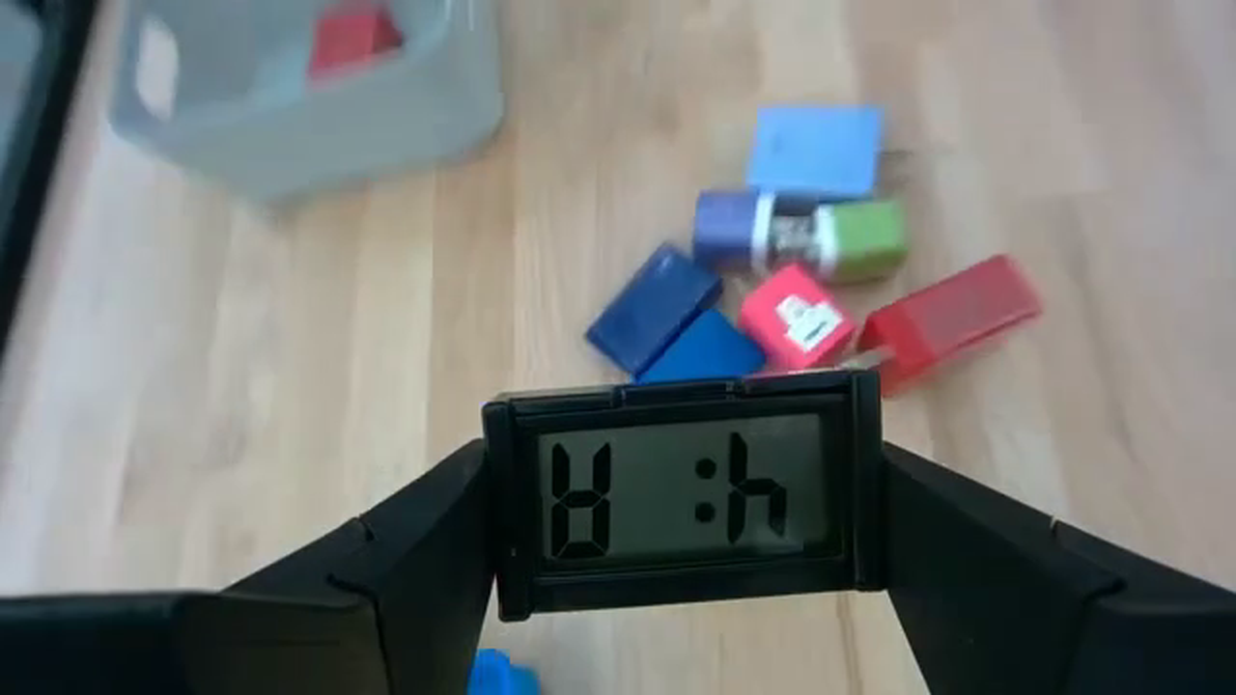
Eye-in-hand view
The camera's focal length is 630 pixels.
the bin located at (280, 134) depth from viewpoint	0.31 meters
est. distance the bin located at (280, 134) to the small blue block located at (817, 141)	0.26 meters
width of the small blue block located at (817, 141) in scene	0.05 meters
